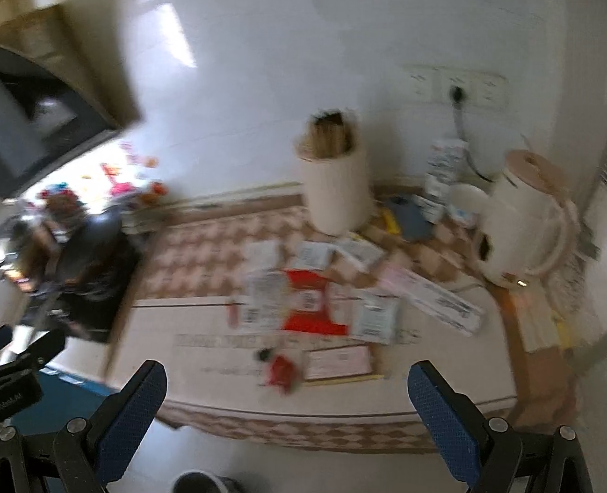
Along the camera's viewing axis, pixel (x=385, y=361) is 45.7 centimeters out.
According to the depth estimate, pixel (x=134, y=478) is 90.6 centimeters from the camera.
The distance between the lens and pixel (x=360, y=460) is 90.8 centimeters.
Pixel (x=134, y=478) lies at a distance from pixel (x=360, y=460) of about 111.2 centimeters.
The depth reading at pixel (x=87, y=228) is 74.3 centimeters.
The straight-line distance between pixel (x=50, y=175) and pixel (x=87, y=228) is 23.5 centimeters.
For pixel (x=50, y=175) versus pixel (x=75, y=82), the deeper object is pixel (x=50, y=175).
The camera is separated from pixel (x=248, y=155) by 73.2 centimeters.
